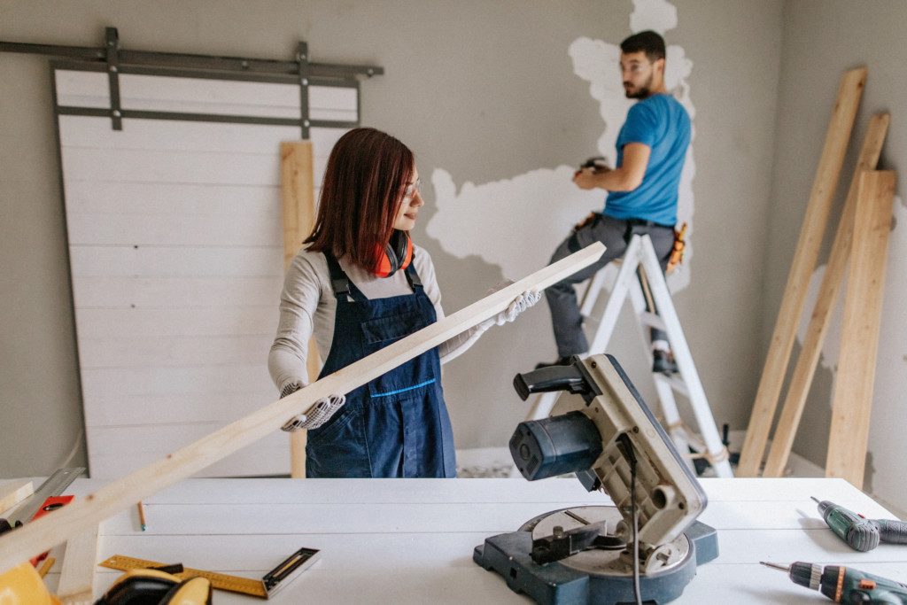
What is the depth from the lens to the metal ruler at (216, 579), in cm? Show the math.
Opposite edges: (99, 565), (316, 558)
Real size parallel to the image plane ~ 35.0 cm
Size in pixels = sqrt((316 - 99)**2 + (565 - 558)**2) = 217 px
Focal length ~ 620 px
Depth = focal length * real size / size in pixels = 620 * 35.0 / 217 = 100.0 cm
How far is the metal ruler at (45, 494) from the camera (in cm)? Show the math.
Opposite edges: (9, 524), (81, 467)
Real size parallel to the image plane ~ 16.9 cm
Size in pixels = sqrt((81 - 9)**2 + (524 - 467)**2) = 92 px
Depth = focal length * real size / size in pixels = 620 * 16.9 / 92 = 113.9 cm
